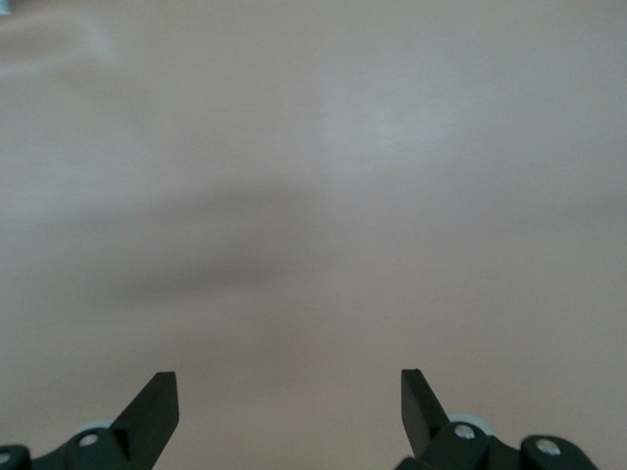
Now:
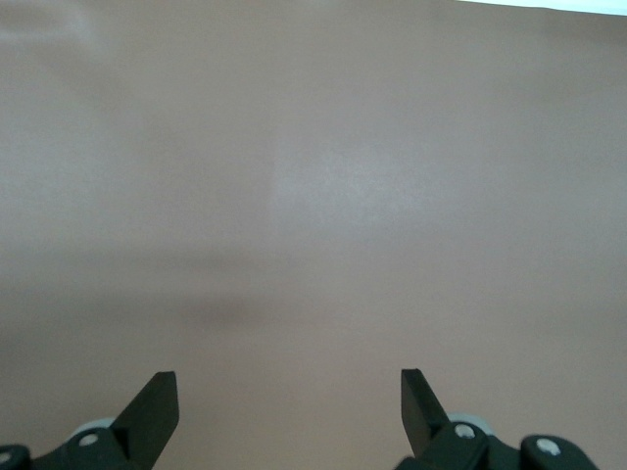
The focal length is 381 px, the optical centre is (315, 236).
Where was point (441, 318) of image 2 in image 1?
[524, 282]
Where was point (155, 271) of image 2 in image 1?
[223, 281]
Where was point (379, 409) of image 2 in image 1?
[468, 380]
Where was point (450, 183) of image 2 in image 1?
[522, 136]
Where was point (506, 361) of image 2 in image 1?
[599, 315]
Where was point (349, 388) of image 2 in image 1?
[435, 364]
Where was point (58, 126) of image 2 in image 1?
[95, 151]
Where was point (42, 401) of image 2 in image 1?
hidden
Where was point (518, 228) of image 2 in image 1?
[605, 173]
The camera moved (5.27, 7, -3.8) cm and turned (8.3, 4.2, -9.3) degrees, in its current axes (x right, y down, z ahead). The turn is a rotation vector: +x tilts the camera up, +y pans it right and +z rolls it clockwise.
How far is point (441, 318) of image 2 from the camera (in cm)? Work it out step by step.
Match in image 1: (524, 282)
Lens distortion: small
Corrected for the turn = (524, 282) rotated by (-8.3, -4.2, 9.3) degrees = (481, 368)
Parallax in y = 368 - 318 = 50 px
Pixels from centre = 368 - 236 = 132 px
Depth = (focal length * move down - pixels from centre * move ahead) / parallax = (381 * 7 - 132 * (-3.8)) / 50 = (2667 - (-501.6)) / 50 = 3168.6 / 50 = 63.4 cm
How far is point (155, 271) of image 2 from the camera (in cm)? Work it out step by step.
Match in image 1: (223, 281)
Lens distortion: small
Corrected for the turn = (223, 281) rotated by (-8.3, -4.2, 9.3) degrees = (179, 321)
Parallax in y = 321 - 271 = 50 px
Pixels from centre = 321 - 236 = 85 px
Depth = (focal length * move down - pixels from centre * move ahead) / parallax = (381 * 7 - 85 * (-3.8)) / 50 = (2667 - (-323)) / 50 = 2990 / 50 = 59.8 cm
